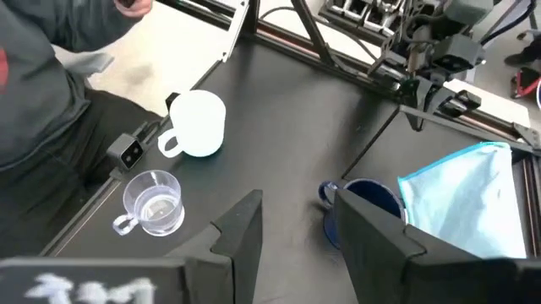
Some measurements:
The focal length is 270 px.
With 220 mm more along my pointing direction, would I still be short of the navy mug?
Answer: yes
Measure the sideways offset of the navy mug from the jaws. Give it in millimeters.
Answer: 141 mm to the right
